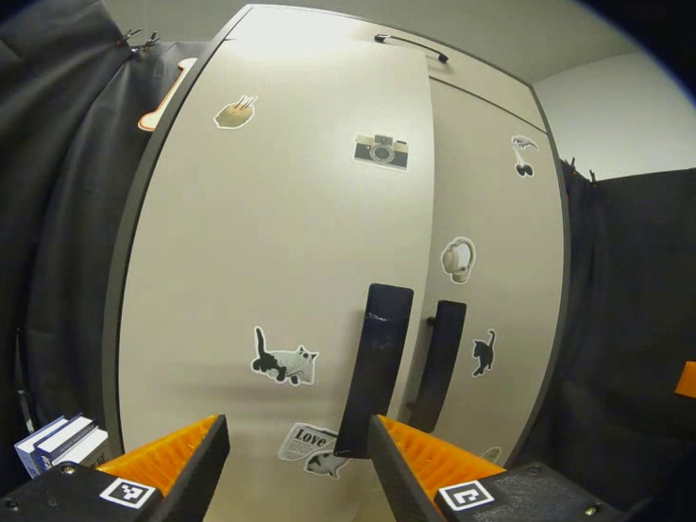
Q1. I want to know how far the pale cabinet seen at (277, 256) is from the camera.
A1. Approximately 227 mm.

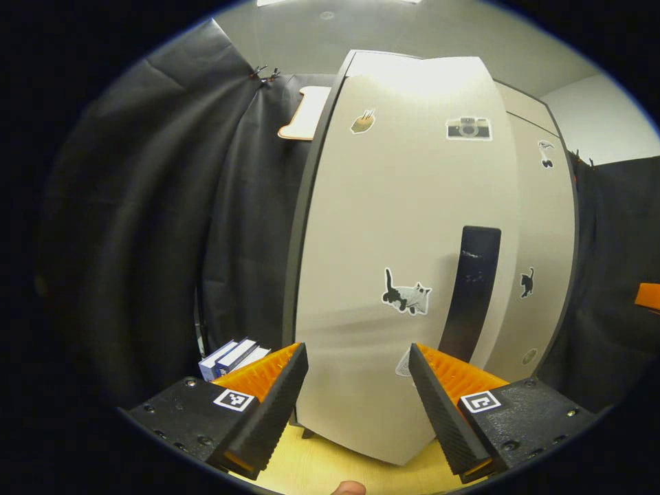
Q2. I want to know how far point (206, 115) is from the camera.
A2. Approximately 462 mm.

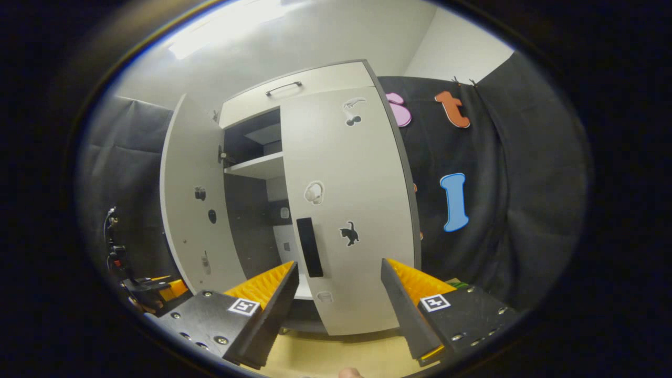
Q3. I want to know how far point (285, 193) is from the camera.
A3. Approximately 709 mm.

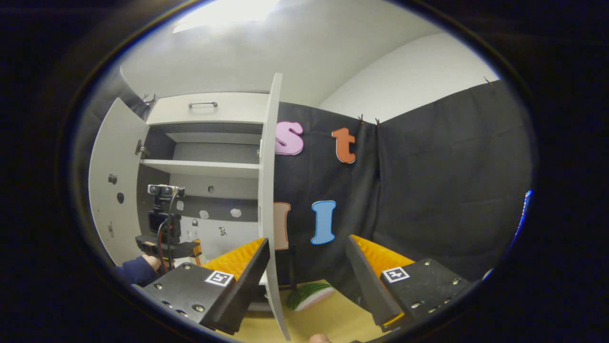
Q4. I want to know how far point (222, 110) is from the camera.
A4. Approximately 451 mm.

